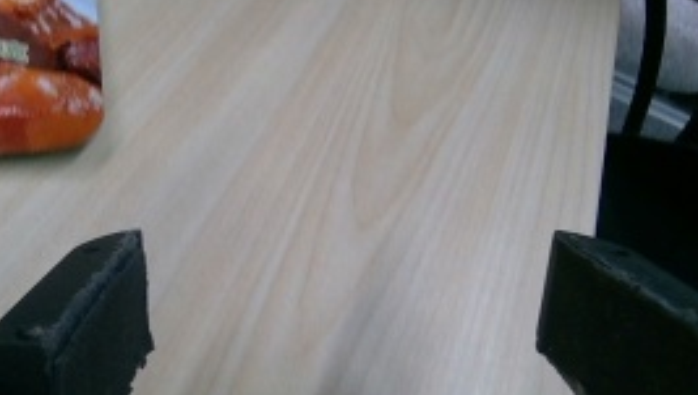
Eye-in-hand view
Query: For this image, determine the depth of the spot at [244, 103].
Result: 17 centimeters.
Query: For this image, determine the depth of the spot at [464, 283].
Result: 16 centimeters.
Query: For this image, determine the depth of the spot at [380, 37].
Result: 21 centimeters.
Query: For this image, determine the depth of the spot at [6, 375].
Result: 6 centimeters.
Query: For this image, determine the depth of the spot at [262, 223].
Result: 15 centimeters.
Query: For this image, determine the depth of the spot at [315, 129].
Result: 18 centimeters.
